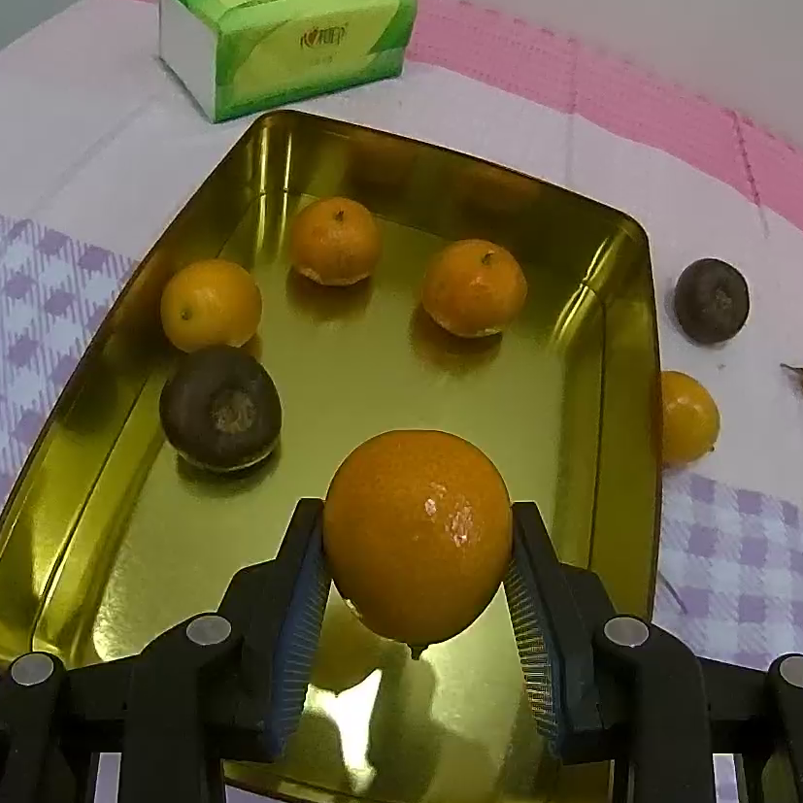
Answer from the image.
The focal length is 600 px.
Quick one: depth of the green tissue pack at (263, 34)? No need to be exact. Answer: The depth is 27cm.
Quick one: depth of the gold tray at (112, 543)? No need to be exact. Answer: The depth is 17cm.
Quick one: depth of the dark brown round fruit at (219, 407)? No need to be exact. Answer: The depth is 18cm.
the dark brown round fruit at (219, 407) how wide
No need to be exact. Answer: 4cm or so.
